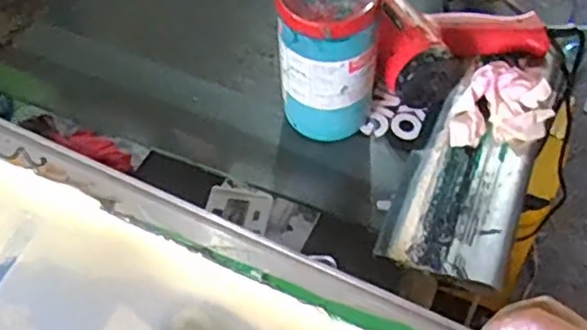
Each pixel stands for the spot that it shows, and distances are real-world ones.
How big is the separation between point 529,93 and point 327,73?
8.24 inches

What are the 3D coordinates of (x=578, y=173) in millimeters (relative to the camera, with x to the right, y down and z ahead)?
(742, 22, 1684)

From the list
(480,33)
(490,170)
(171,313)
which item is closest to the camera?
(171,313)

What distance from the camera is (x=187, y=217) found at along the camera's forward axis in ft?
1.95

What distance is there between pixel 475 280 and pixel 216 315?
0.756 feet

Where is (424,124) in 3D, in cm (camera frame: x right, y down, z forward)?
(14.0, -4.3, 70.0)

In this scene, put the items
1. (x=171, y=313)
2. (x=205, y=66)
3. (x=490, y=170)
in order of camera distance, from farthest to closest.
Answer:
(x=205, y=66), (x=490, y=170), (x=171, y=313)

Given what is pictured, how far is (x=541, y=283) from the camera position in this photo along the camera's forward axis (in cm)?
151.0

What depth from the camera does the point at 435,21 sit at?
0.71m

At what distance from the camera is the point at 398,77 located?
0.67m

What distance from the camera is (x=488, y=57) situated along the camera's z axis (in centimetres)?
72.4

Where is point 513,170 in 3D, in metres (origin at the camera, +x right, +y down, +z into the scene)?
(0.217, 0.006, 0.640)

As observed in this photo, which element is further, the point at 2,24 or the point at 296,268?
the point at 2,24

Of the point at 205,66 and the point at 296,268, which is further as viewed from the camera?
the point at 205,66

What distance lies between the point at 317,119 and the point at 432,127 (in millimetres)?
123

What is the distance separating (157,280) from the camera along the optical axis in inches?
22.47

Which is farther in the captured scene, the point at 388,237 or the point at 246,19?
the point at 246,19

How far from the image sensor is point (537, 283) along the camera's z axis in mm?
1502

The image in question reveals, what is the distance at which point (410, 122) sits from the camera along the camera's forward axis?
710mm

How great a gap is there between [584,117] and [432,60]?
4.274 ft

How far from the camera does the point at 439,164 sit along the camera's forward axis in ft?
2.16

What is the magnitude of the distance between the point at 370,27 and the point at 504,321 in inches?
10.91

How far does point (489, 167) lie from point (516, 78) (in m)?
0.10
